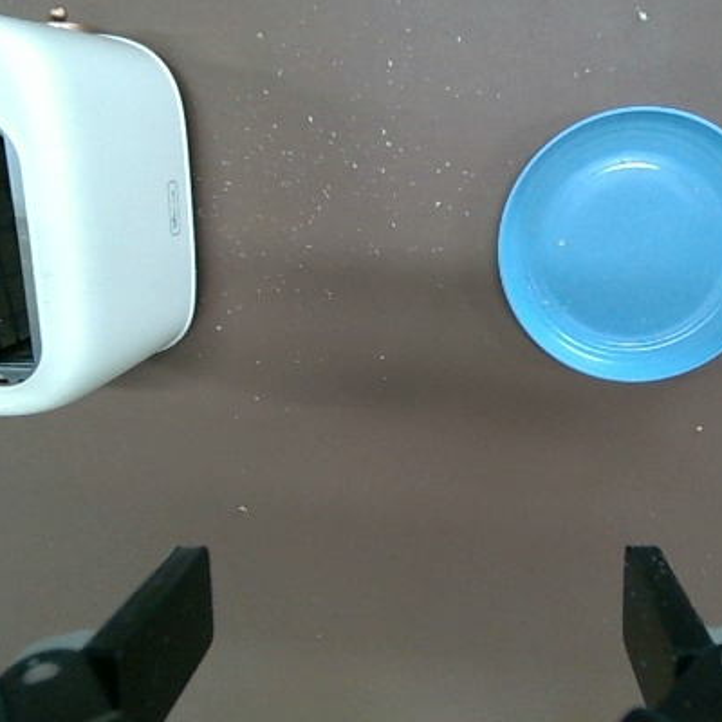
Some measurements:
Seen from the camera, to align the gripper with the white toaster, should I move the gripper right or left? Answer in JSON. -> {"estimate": "left"}
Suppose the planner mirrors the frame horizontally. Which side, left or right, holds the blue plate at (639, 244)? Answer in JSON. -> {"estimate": "left"}
